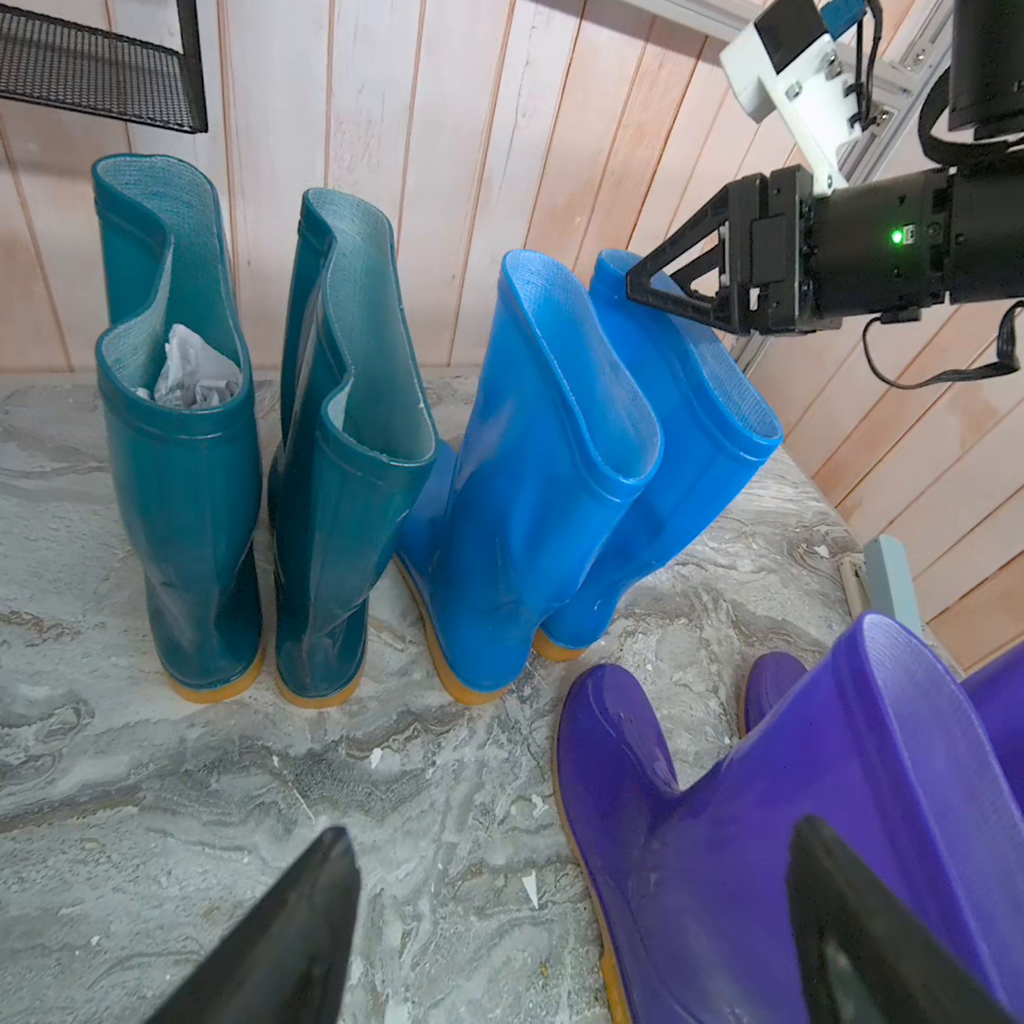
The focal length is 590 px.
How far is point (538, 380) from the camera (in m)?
0.293
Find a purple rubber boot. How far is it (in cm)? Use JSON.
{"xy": [872, 754], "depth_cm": 21.5}
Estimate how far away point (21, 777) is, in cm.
33.4
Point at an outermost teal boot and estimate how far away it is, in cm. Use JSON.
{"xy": [186, 457], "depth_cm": 21.4}
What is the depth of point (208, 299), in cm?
24.0
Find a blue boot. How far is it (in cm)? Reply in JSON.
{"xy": [520, 508], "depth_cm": 31.6}
